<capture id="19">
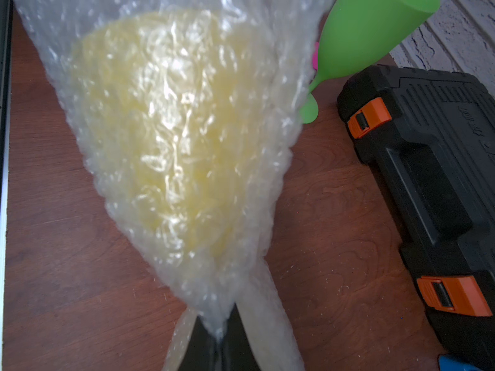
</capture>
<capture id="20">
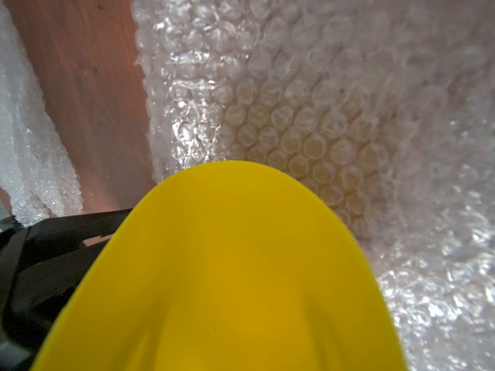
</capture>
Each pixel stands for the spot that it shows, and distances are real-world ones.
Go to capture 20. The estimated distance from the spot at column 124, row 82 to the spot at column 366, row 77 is 117 mm.
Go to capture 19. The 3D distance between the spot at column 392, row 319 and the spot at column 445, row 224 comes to 120 mm.
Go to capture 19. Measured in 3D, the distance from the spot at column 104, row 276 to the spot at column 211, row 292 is 159 mm.
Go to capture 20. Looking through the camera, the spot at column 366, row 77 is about 71 mm away.
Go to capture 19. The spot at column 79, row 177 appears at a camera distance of 191 mm.
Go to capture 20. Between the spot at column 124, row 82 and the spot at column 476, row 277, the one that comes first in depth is the spot at column 476, row 277.
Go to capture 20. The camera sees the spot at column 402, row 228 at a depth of 88 mm.
